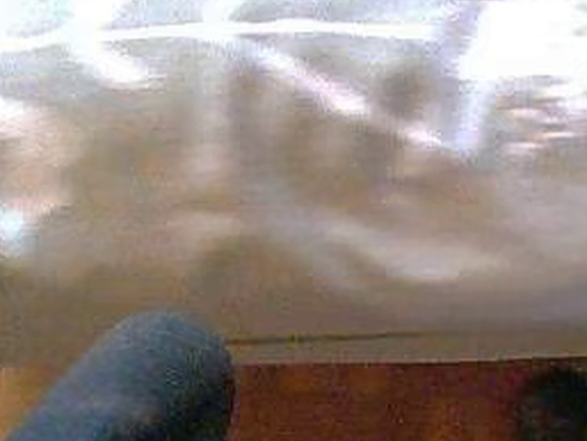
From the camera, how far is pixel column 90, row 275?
27.0 centimetres
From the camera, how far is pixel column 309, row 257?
25.6 centimetres
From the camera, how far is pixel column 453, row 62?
23.3 centimetres
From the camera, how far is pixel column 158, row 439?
7.7 centimetres
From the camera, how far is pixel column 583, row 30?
22.7 centimetres
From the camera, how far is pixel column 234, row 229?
25.5 centimetres
